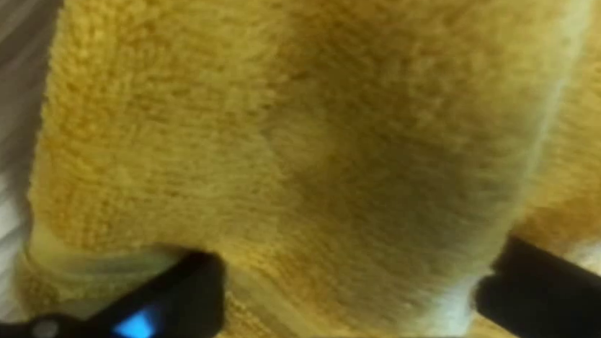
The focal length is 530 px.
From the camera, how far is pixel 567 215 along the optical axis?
0.146 metres

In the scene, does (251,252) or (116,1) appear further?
(251,252)

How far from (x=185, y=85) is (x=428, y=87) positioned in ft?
0.161

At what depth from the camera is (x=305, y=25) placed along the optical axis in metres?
0.107

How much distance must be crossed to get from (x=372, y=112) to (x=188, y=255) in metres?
0.056

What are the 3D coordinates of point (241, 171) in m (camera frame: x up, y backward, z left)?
(0.000, -0.120, 0.014)

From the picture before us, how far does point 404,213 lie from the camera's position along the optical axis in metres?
0.124

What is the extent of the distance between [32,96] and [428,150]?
3.32 inches

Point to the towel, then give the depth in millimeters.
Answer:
(200,101), 110 millimeters

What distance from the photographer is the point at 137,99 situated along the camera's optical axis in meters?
0.106

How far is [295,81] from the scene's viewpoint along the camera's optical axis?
113 millimetres

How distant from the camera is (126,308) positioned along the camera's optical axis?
0.104m

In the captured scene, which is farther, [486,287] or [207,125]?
[486,287]

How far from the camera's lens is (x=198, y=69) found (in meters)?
0.107

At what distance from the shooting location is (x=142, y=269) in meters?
0.125

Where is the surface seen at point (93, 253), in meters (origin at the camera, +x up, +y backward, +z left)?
(-0.020, -0.118, 0.048)

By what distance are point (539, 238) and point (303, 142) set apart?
7.1cm
